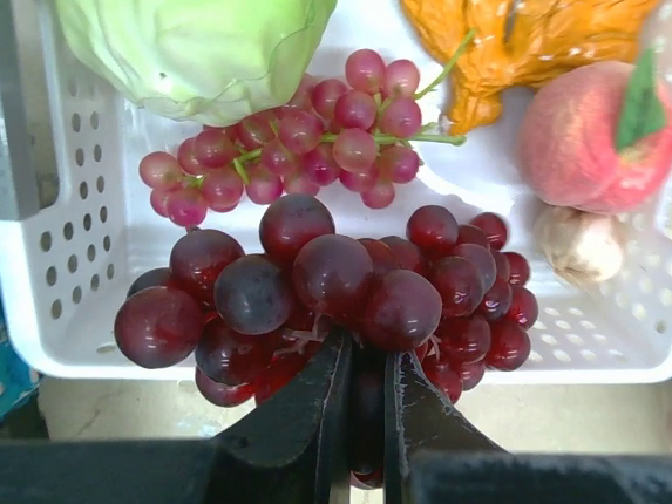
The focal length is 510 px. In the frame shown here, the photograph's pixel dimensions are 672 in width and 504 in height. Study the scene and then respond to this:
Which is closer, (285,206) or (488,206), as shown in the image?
(285,206)

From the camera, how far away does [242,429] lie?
0.262 feet

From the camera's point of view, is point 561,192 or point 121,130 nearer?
point 561,192

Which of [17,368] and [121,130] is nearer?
[17,368]

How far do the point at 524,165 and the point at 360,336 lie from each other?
0.473 ft

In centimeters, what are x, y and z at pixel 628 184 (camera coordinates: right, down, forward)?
(12.9, -3.0, 20.9)

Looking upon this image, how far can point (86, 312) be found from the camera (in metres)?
0.245

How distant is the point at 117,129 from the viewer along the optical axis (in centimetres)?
25.9

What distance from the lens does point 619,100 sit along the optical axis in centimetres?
19.5

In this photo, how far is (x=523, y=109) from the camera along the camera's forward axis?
26.3 centimetres

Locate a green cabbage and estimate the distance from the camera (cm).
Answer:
(195, 32), 16.6 cm

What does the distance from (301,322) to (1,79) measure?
0.449 ft

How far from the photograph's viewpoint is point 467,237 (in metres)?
0.179

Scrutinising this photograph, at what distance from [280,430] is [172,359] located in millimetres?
67

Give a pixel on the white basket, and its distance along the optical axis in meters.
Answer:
(60,266), 0.226 meters

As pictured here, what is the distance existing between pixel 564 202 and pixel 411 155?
7.4 cm

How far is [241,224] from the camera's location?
11.05 inches

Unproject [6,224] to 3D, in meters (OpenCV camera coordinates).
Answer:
(-0.118, -0.010, 0.198)

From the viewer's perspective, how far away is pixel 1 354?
21.7cm
